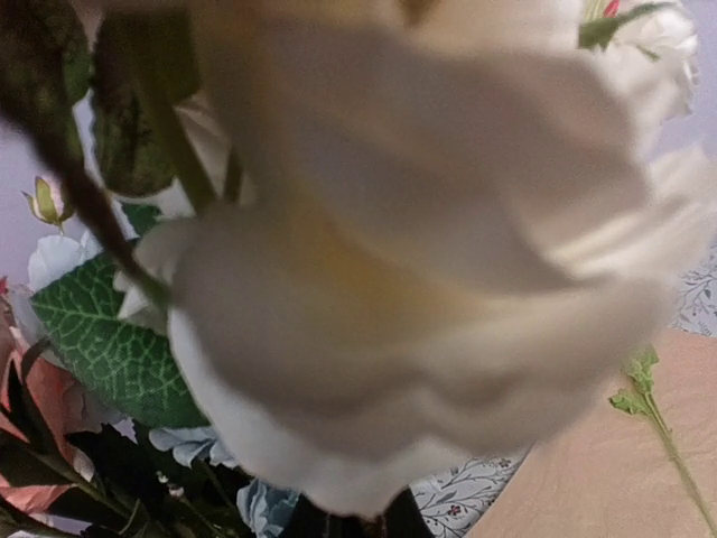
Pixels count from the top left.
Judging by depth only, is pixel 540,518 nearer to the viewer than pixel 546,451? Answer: Yes.
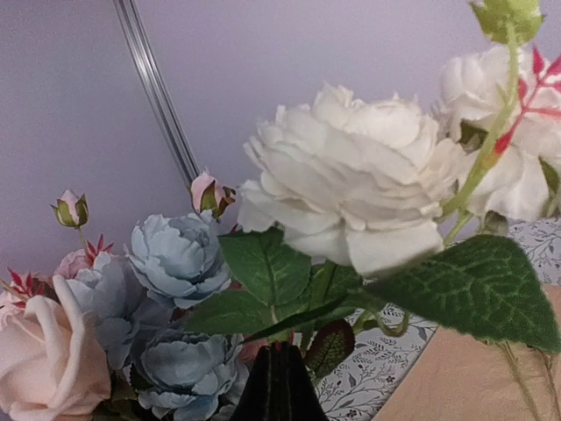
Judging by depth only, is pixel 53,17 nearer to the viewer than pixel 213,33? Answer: Yes.
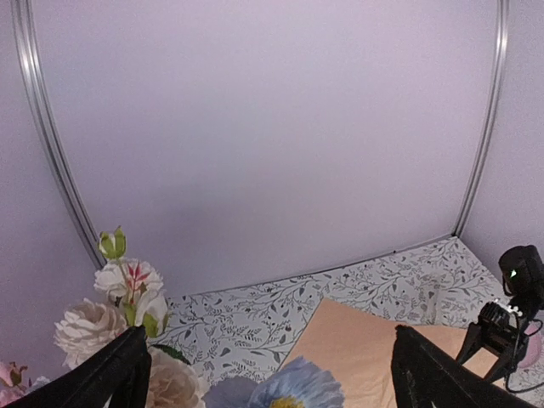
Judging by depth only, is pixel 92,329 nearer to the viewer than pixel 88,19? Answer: Yes.
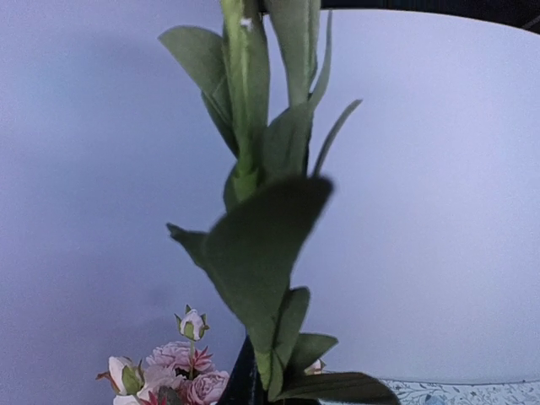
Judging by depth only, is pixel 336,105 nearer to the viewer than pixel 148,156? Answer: No.
